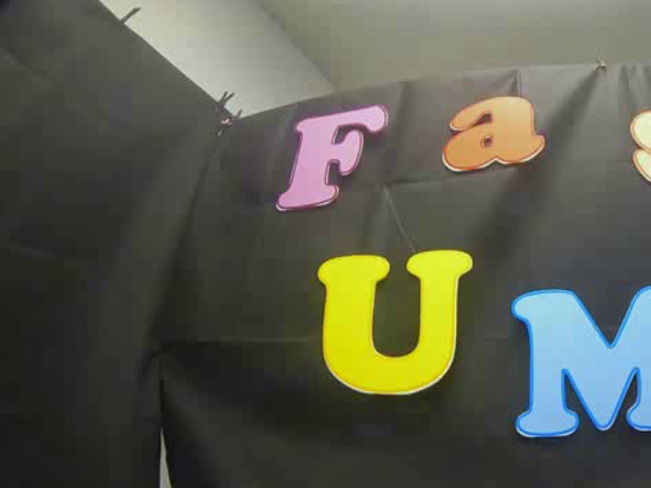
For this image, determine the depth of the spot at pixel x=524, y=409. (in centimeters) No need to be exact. 68 centimeters.
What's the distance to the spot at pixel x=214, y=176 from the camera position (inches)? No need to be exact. 51 inches.
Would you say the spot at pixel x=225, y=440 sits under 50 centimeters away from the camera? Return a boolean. False
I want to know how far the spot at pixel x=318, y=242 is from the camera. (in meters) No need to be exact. 1.05 meters.
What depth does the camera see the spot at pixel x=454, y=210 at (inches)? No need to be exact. 36 inches.
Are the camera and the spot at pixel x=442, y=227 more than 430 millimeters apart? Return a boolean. True
